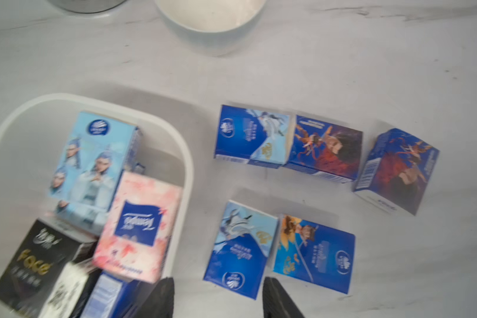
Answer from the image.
- State the distance between the gripper fingertips and the pale pink packet. Answer in cm. Round it.
- Estimated at 9 centimeters.
